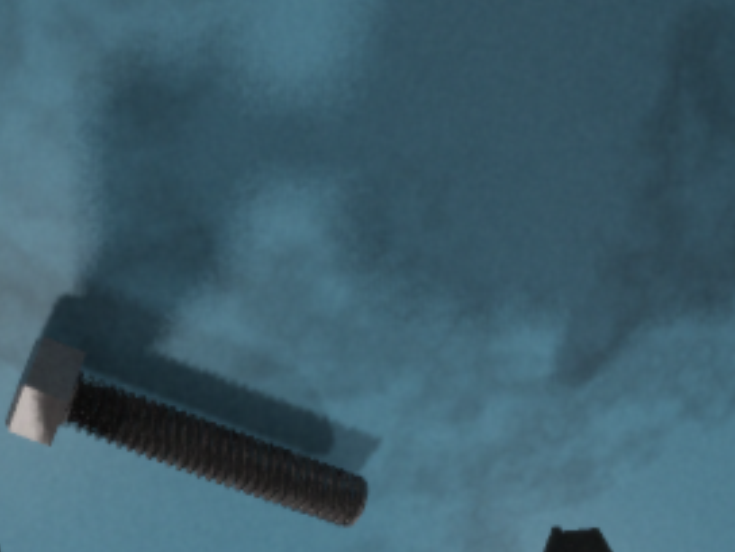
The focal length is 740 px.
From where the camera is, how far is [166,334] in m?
0.116

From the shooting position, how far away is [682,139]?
0.119 m

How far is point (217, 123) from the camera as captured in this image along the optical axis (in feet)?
0.342

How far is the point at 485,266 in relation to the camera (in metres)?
0.122

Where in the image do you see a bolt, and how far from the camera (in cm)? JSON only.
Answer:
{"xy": [176, 437], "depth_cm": 11.1}

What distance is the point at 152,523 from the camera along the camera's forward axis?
0.131 metres

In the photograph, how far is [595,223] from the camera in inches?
4.82

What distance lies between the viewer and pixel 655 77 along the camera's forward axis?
0.114 m

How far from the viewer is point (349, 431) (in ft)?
0.426
